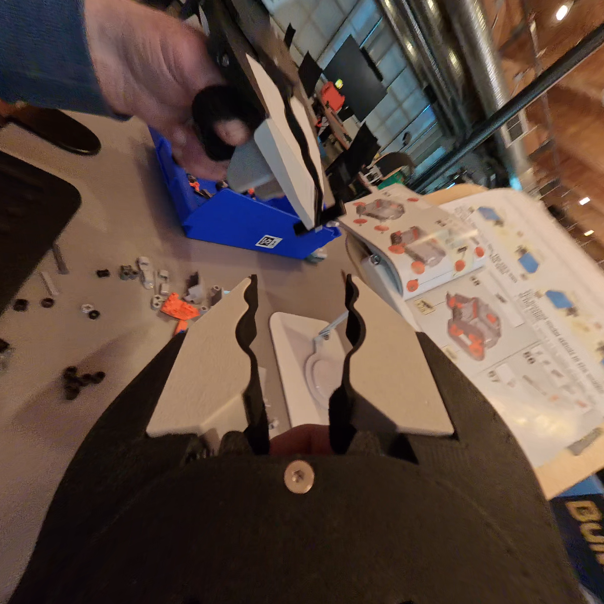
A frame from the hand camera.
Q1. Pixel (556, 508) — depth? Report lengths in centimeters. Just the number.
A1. 24.4

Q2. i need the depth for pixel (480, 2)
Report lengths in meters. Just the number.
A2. 3.253

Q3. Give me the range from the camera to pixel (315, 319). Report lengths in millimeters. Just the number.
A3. 466

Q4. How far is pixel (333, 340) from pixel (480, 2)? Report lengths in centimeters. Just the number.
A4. 530.1

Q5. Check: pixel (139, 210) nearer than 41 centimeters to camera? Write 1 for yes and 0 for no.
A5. 1

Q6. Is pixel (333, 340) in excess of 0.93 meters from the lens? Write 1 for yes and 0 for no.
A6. 0

